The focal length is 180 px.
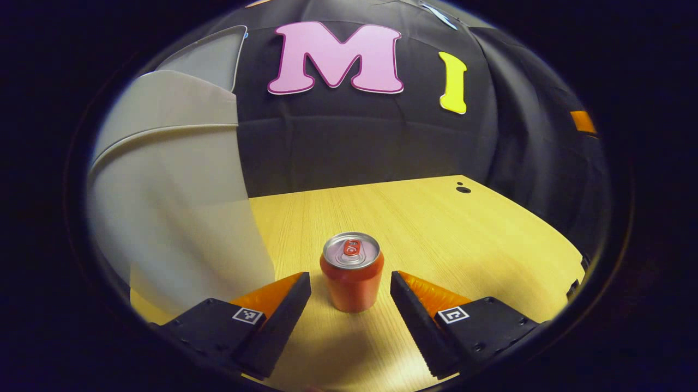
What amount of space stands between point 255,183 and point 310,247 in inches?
11.97

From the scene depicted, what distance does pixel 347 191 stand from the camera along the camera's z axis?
1.756 ft

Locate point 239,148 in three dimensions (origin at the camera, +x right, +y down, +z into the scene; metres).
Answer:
(-0.298, -0.166, 0.382)

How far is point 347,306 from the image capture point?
0.179 m

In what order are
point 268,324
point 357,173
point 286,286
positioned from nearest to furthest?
point 268,324, point 286,286, point 357,173

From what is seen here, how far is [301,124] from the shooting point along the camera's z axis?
39.3 cm

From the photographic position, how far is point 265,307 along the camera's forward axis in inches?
3.06

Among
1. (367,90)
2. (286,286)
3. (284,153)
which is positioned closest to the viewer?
(286,286)

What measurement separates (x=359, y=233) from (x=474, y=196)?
516mm

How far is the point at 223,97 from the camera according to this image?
0.340 feet

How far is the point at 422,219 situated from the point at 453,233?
86mm

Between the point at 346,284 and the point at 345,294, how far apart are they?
25mm

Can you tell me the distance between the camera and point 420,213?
41.4 centimetres

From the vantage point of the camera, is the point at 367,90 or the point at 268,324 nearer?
the point at 268,324

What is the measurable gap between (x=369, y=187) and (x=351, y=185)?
6.0 cm

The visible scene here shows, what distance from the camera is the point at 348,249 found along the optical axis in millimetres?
163

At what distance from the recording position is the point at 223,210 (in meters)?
0.132

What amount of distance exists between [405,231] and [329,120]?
358 mm

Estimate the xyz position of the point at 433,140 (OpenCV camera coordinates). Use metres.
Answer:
(0.284, -0.236, 0.504)

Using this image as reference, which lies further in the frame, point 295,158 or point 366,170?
point 366,170

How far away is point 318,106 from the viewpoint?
37.2 centimetres

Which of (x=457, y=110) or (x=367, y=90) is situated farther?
(x=457, y=110)

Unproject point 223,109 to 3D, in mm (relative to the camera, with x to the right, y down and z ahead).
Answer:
(-122, -102, 112)
